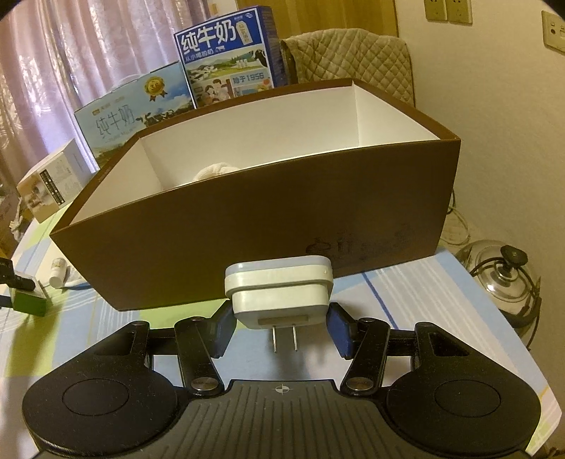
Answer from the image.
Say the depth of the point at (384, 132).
28cm
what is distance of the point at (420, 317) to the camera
19cm
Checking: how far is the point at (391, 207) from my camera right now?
18cm
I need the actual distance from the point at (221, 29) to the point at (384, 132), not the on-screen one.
45cm
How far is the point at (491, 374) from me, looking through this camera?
5cm
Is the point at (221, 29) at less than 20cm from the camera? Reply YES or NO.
NO
